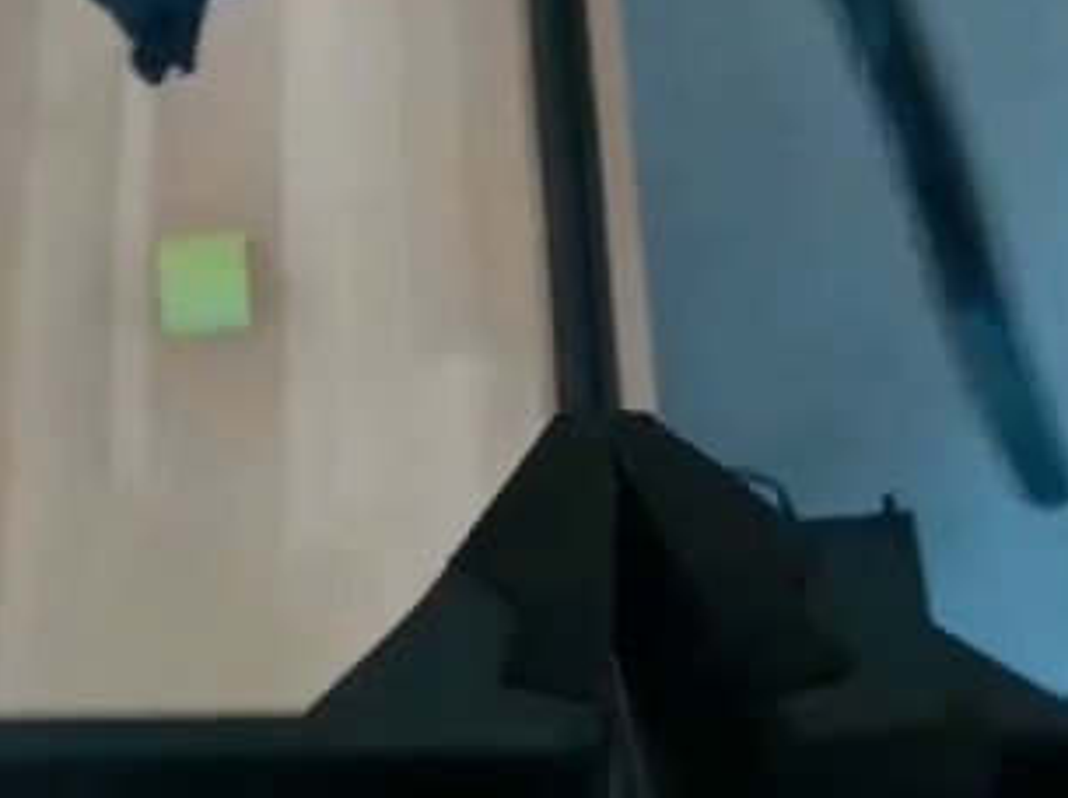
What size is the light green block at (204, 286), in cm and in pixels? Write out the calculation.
Actual size: about 3.6 cm
Edges: (204, 236), (204, 334)
Size in the image = 334 - 236 = 98 px
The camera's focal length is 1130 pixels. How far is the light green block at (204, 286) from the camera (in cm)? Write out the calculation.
Distance from the camera = focal length * actual size / size in the image = 1130 * 3.6 / 98 = 41.5 cm
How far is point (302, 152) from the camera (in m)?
0.435
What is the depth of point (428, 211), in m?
0.436
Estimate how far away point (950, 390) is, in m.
1.340
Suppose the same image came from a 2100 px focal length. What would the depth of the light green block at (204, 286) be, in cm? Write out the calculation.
Distance from the camera = focal length * actual size / size in the image = 2100 * 3.6 / 98 = 77.1 cm
